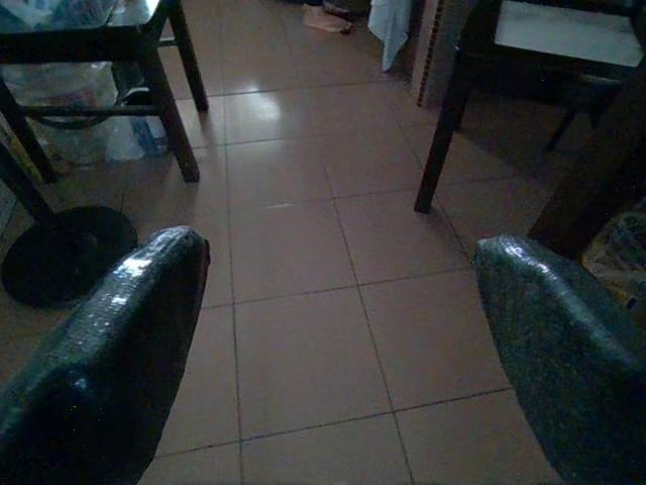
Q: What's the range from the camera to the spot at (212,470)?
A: Maybe 26.8 inches.
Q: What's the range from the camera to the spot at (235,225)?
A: Maybe 39.1 inches.
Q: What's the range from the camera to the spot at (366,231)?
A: Maybe 38.5 inches.
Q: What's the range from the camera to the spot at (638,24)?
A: Maybe 31.1 inches.
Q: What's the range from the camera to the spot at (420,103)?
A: Maybe 51.0 inches.
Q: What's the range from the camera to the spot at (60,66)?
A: Maybe 35.4 inches.
